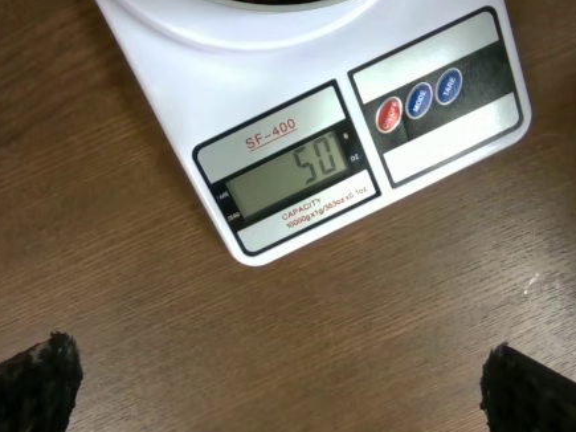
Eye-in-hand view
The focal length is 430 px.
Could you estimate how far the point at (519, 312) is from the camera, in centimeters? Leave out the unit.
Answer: 22.9
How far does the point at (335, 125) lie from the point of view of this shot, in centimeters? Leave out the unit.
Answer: 18.4
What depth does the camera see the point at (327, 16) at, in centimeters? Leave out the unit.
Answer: 16.8
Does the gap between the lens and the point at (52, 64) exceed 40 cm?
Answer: No.
